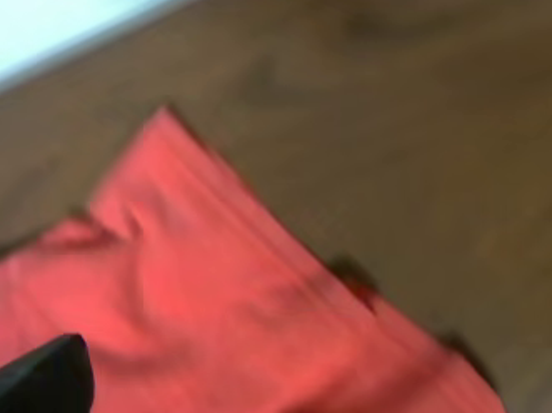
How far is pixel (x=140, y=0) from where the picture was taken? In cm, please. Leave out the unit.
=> 35.3
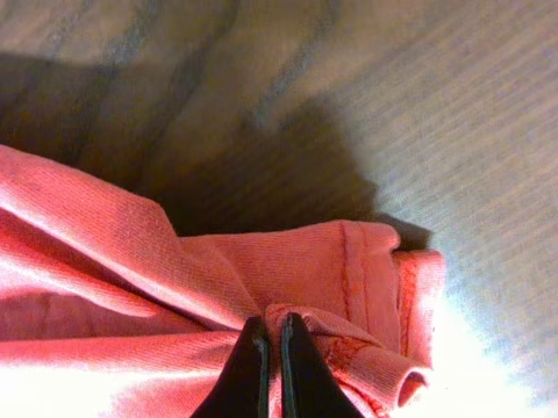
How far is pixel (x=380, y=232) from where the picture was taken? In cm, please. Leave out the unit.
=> 12.5
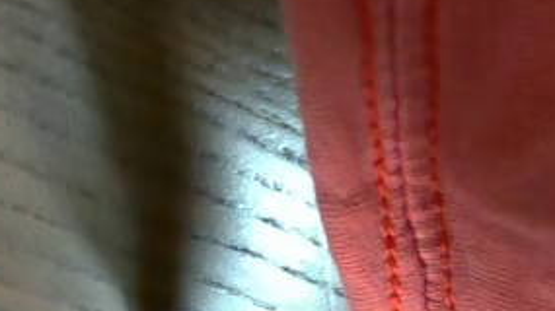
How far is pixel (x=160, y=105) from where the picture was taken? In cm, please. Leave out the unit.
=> 8.1
